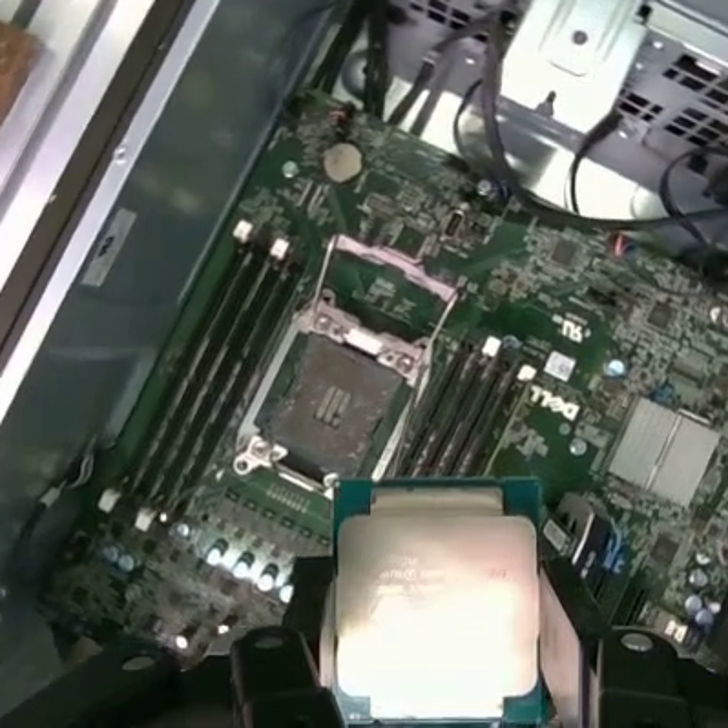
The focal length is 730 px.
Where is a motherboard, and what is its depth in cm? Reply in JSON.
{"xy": [389, 322], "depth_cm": 37.1}
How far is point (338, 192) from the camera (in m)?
0.375
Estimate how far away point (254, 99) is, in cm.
32.9
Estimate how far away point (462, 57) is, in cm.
39.1
